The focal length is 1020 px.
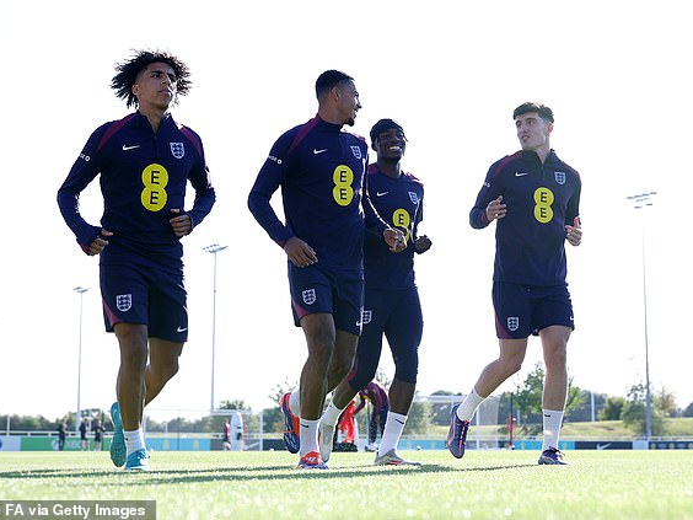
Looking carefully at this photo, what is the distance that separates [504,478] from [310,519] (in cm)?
254

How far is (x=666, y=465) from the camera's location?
26.9ft

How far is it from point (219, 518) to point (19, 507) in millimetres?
802

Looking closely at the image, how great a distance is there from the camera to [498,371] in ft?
28.1

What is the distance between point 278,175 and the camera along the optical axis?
706 cm

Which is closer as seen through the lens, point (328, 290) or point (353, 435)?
point (328, 290)

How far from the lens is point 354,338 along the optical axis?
23.6ft

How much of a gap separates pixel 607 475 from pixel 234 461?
5030mm

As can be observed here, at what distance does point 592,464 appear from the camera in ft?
27.0

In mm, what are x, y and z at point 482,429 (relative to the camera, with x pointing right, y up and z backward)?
(4949, -6181, -37325)

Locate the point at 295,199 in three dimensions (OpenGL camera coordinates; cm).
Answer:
(-36, 42, -714)

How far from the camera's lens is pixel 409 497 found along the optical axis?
3792mm

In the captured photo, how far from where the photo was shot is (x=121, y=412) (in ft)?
21.7

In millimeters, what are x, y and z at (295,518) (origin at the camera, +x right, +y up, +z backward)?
(-151, -762, -3021)

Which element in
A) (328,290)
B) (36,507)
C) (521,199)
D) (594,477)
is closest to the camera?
(36,507)

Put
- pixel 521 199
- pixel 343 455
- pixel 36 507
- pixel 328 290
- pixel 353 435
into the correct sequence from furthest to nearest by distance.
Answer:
pixel 353 435 > pixel 343 455 > pixel 521 199 > pixel 328 290 > pixel 36 507

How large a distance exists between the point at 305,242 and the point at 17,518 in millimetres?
3897

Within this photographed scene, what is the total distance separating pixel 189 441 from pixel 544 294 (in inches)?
1312

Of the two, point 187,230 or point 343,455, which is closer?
point 187,230

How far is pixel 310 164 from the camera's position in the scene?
23.3 ft

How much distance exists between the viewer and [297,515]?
3.10m

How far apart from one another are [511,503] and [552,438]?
182 inches

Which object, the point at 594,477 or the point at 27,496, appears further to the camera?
the point at 594,477
